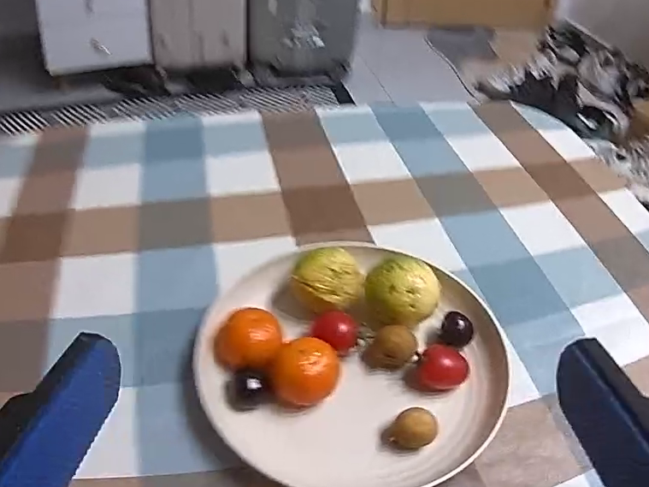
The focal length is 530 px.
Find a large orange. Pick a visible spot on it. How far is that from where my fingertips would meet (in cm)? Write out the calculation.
Where the fingertips would meet: at (336, 324), depth ≈ 13.1 cm
Large orange: at (305, 370), depth ≈ 29.2 cm
Forward = object depth − fingertip depth = 29.2 − 13.1 = 16.1 cm
Right of the fingertips ≈ -1.8 cm
Down from the fingertips ≈ 7.1 cm
Total distance = √(forward² + right² + down²) = √(16.1² + (-1.8)² + 7.1²) = 17.7 cm
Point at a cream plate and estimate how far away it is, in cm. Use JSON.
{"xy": [329, 451], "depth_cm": 28.2}
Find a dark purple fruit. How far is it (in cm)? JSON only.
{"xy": [457, 331], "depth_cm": 33.8}
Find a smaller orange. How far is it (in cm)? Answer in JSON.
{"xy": [248, 339], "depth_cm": 30.7}
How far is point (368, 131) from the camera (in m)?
0.583
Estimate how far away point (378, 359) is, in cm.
33.8
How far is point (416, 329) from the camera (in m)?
0.361
